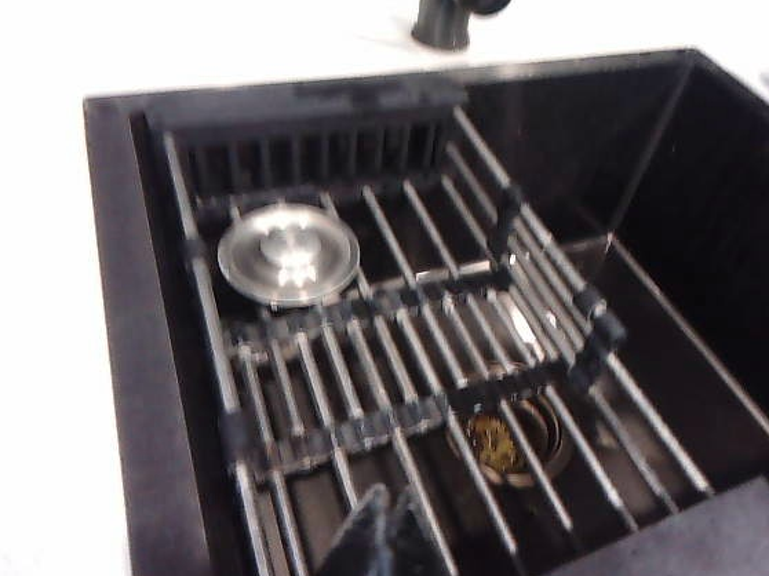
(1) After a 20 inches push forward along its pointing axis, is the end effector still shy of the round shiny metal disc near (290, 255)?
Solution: No
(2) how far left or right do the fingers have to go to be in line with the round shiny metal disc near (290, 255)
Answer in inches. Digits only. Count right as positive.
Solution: -3.7
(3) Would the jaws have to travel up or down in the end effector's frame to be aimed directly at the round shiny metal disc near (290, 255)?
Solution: down
